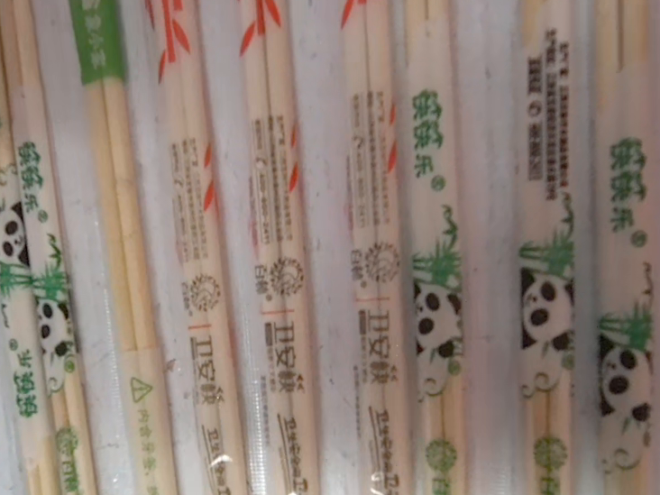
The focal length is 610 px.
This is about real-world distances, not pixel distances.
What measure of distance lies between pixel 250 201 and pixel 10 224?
7.6 cm

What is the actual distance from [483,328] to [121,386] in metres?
0.103

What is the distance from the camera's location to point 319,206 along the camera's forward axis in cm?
16.7

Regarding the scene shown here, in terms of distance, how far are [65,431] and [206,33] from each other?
0.115m

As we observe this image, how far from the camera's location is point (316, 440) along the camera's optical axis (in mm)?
158

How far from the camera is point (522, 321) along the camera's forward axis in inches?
5.88

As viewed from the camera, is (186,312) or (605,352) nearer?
(605,352)

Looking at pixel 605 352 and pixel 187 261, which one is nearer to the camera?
pixel 605 352

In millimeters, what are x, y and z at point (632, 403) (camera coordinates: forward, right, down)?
(141, 68, 34)

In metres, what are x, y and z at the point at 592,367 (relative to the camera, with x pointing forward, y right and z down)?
(0.149, 0.062, 0.028)

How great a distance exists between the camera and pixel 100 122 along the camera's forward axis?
0.175 metres

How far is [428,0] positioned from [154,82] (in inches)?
3.02

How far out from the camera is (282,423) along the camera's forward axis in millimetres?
159

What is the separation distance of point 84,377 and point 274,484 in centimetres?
6.6

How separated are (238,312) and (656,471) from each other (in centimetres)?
11.0

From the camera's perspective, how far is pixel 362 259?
15.8 cm

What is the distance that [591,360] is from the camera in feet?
0.489

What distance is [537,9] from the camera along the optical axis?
15.7cm

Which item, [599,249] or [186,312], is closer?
[599,249]

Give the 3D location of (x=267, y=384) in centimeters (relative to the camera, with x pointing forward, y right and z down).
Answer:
(16.2, -1.8, 3.5)

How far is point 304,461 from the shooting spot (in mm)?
158
